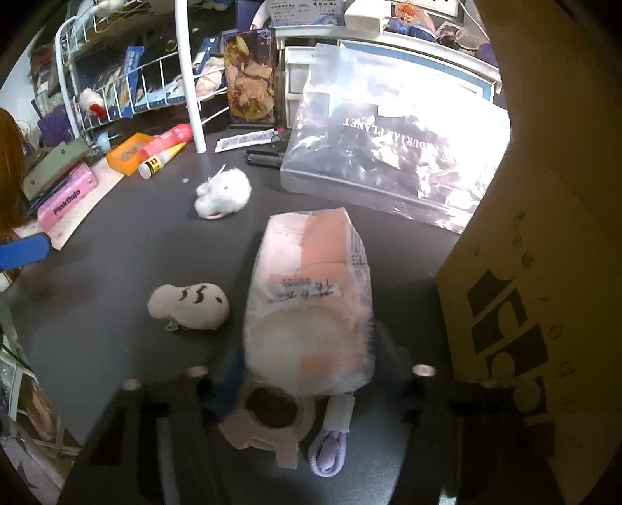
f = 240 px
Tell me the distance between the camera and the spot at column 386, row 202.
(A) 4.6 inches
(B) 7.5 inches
B
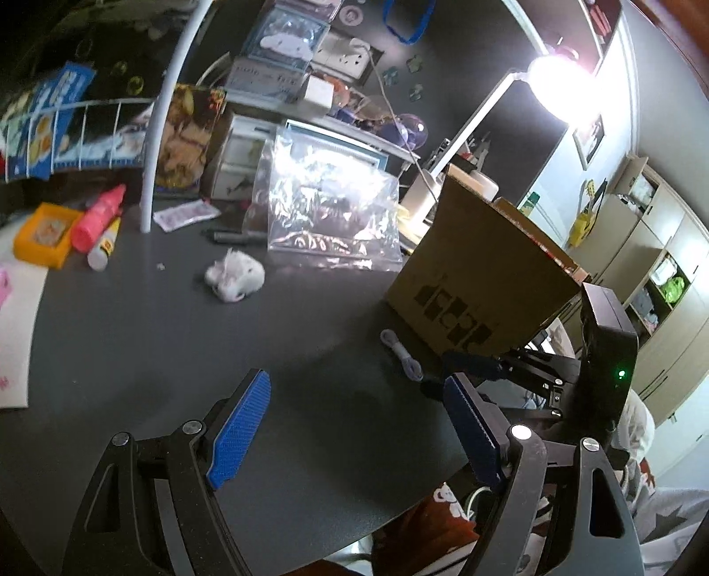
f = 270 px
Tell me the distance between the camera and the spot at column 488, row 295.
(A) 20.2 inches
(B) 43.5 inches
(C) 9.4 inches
C
